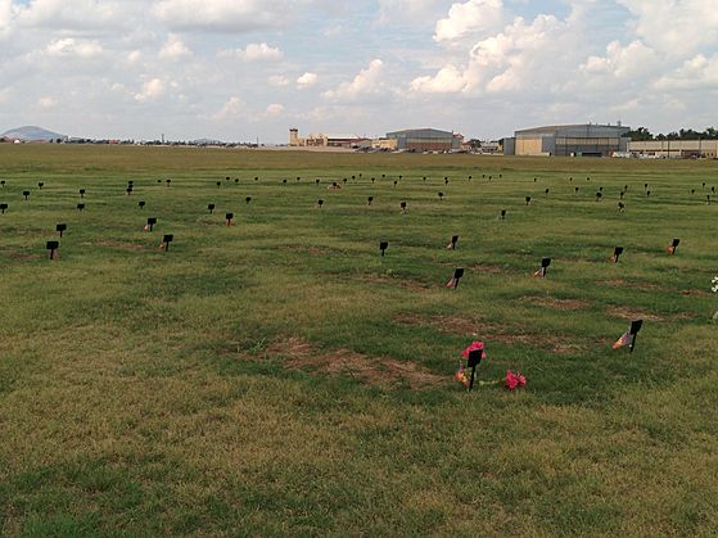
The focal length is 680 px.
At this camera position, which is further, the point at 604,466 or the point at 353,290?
the point at 353,290

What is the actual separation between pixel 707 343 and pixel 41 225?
2114 cm

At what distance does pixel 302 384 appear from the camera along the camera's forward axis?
861 cm

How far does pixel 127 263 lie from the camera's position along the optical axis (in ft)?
54.9

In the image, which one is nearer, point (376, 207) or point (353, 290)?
point (353, 290)

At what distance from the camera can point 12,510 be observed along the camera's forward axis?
5.75 metres

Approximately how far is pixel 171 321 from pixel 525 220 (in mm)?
18903

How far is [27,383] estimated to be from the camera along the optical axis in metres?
8.56

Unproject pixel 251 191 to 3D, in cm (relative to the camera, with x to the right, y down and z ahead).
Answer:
(-635, -454, 4023)

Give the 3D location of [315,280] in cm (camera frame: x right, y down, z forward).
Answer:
(-96, 26, 1510)

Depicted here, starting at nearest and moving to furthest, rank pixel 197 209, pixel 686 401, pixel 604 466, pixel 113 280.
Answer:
pixel 604 466
pixel 686 401
pixel 113 280
pixel 197 209

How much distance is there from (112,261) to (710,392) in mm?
13725

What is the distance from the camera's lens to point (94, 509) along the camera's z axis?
5.77 m

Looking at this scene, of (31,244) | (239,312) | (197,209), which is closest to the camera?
(239,312)

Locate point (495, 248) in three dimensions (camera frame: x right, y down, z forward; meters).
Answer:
(4.01, -0.60, 19.95)

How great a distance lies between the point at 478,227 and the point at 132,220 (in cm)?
1276

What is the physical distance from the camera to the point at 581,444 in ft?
22.8

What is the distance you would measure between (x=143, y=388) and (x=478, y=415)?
409 centimetres

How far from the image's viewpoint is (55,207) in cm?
2958

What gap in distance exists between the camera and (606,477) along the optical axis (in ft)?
20.7

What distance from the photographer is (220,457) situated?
6.64 meters

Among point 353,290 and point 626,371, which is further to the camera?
point 353,290

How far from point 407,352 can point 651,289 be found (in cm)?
724
